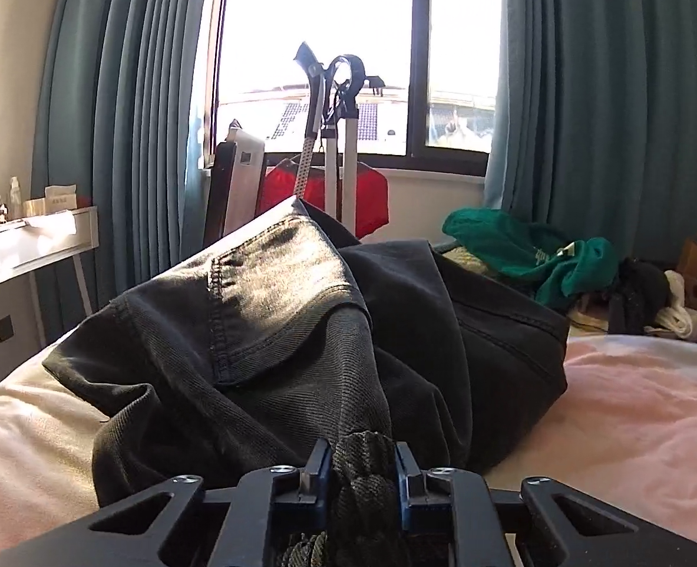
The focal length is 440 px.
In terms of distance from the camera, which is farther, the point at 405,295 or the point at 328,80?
the point at 328,80

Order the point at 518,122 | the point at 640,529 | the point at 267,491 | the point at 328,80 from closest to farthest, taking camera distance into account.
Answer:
the point at 640,529, the point at 267,491, the point at 328,80, the point at 518,122

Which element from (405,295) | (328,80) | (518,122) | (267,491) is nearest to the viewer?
(267,491)

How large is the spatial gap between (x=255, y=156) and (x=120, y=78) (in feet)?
3.062

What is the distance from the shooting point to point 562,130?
1391 millimetres

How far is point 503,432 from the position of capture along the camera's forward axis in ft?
0.977

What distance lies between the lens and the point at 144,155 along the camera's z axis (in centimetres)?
149.0

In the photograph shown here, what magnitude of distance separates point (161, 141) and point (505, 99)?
1.232 meters

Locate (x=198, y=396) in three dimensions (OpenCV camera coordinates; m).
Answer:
(-0.070, 0.051, 0.191)

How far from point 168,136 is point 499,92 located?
1190 mm

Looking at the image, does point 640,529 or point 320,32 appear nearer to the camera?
point 640,529

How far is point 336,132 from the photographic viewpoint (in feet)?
3.550

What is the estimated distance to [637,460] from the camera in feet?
0.930

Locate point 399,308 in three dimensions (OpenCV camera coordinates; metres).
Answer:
(0.037, 0.018, 0.315)

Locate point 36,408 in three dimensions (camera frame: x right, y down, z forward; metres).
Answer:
(-0.263, 0.093, 0.289)

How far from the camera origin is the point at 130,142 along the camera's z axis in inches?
59.26

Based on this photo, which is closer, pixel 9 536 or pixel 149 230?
pixel 9 536

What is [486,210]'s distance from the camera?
1391mm

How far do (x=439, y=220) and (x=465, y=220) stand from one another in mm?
221

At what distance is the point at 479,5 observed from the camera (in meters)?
1.499

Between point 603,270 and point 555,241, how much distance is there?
0.323 metres

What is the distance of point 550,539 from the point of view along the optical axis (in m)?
0.064

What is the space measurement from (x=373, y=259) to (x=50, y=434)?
0.296 metres
